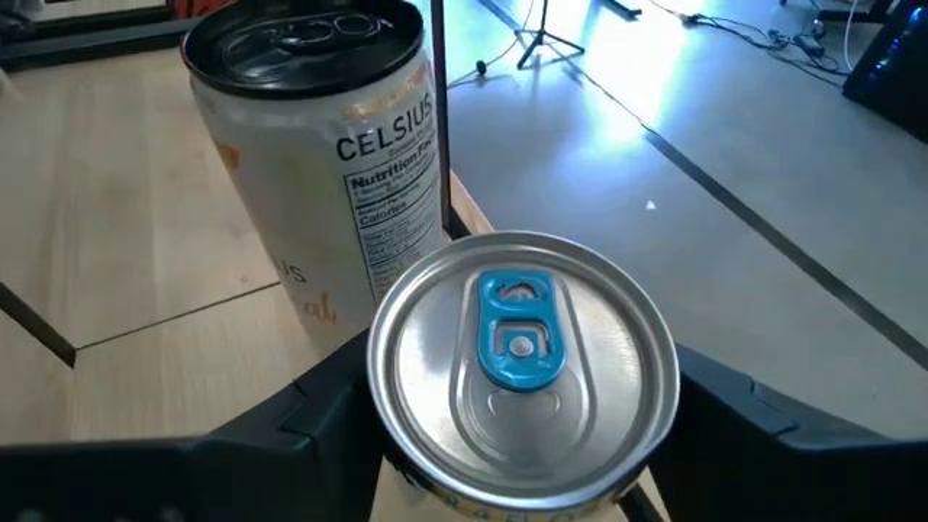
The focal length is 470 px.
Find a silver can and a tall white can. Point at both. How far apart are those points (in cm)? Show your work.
Silver can: pixel (524, 371), depth ~ 7.7 cm
Tall white can: pixel (311, 73), depth ~ 9.8 cm
Gap across the image ~ 7.2 cm
Depth gap = 9.8 - 7.7 = 2.1 cm
Total distance = sqrt(gap across the image**2 + depth gap**2) = sqrt(7.2**2 + 2.1**2) = 7.5 cm
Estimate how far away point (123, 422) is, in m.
0.208
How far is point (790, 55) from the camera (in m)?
2.490
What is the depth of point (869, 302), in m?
1.400
